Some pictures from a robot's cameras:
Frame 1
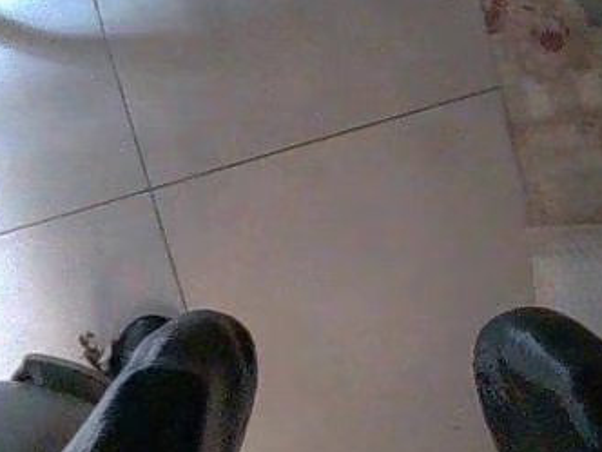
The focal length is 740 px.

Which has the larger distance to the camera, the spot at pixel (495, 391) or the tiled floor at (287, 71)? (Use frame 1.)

The tiled floor at (287, 71)

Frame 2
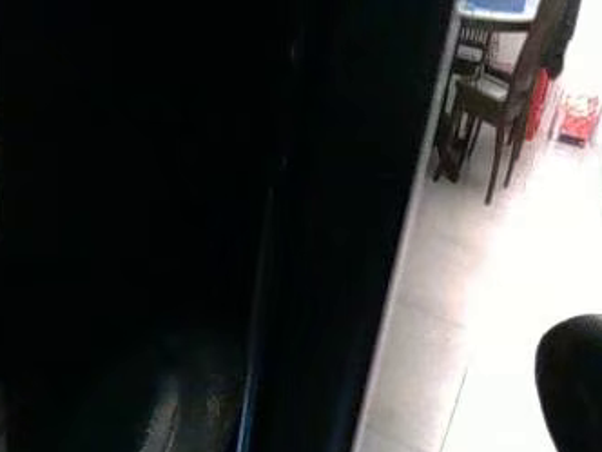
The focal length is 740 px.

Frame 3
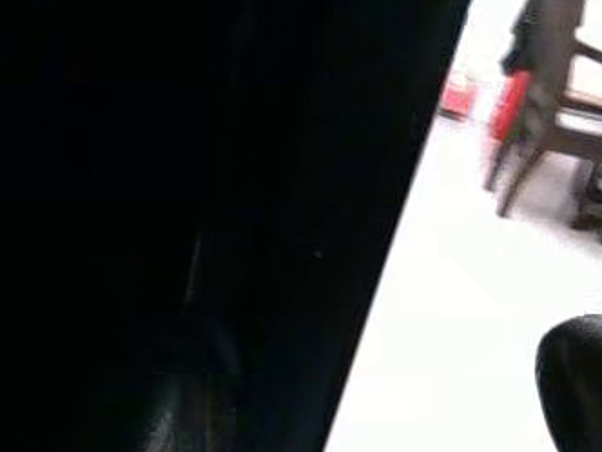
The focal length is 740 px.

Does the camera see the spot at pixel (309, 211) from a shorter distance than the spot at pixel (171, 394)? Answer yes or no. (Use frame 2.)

No

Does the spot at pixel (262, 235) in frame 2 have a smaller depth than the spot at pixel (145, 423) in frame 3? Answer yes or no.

No

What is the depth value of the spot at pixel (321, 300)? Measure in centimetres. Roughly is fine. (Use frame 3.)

Around 10 cm

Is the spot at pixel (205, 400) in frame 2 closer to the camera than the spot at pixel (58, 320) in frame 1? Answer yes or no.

Yes

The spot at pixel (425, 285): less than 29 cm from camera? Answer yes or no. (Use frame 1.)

No

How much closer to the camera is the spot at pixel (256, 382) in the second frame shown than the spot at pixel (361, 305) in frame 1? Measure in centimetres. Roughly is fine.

54 cm

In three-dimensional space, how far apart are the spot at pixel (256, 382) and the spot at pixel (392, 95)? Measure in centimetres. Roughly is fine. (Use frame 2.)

Around 5 cm

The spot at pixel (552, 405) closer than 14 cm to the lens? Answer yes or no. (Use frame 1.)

Yes

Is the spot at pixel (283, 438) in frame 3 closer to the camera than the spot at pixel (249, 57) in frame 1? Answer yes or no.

Yes

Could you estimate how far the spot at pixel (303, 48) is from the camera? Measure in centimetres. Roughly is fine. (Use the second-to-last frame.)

Around 9 cm

